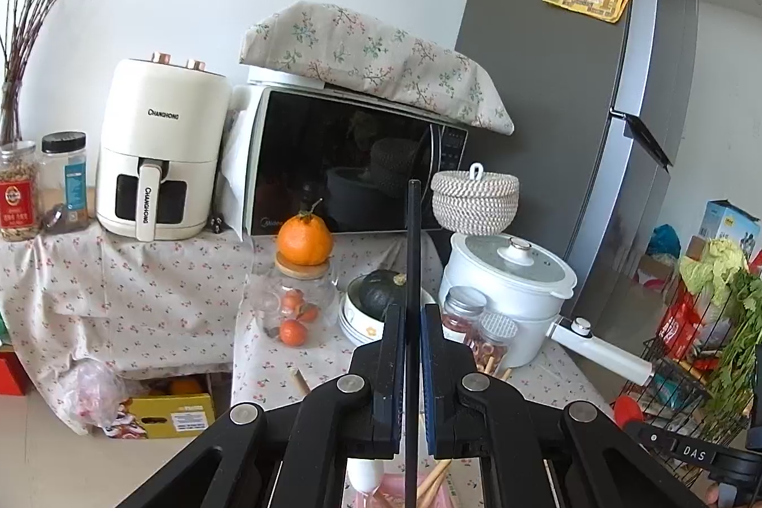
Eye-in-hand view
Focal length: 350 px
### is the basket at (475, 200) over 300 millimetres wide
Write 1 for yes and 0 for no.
0

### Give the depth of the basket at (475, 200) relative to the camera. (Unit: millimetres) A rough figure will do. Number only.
585

